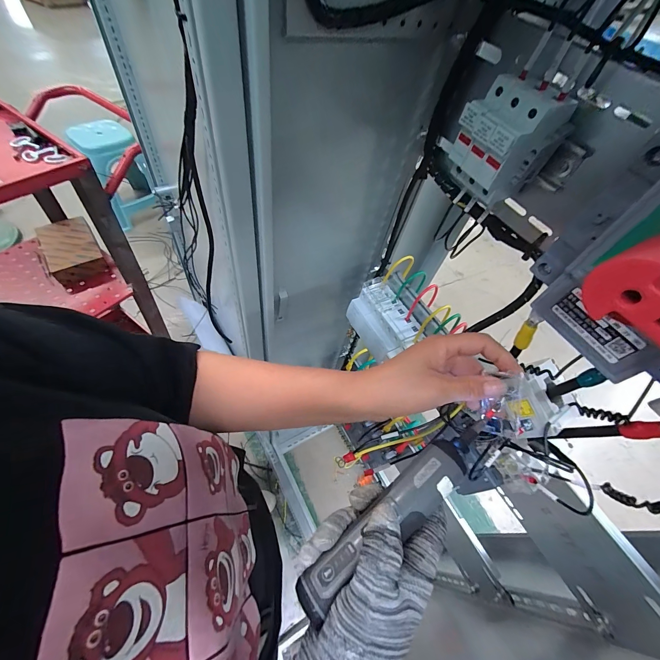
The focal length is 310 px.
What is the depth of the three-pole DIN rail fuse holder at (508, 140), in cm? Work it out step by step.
Edge pixels: (557, 90), (470, 196)
Actual size ≈ 11.5 cm
Size in the image = √((557 − 470)² + (196 − 90)²) = 137 px
Depth = focal length × actual size / size in the image = 310 × 11.5 / 137 = 26.0 cm
